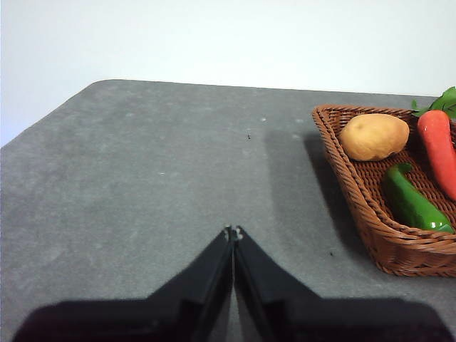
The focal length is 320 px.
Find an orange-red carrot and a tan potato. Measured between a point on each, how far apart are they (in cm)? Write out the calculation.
Orange-red carrot: at (440, 150), depth ≈ 39.4 cm
Tan potato: at (373, 135), depth ≈ 40.6 cm
Gap across the image ≈ 7.8 cm
Depth gap = 40.6 − 39.4 = 1.2 cm
Straight-line distance = √(gap across the image² + depth gap²) = √(7.8² + 1.2²) = 7.9 cm
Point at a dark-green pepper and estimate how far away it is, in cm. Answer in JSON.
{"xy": [411, 201], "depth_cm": 31.4}
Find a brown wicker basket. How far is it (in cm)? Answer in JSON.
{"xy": [400, 246], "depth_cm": 24.1}
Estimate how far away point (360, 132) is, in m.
0.41
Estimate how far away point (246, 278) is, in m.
0.09
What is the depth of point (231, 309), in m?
0.25
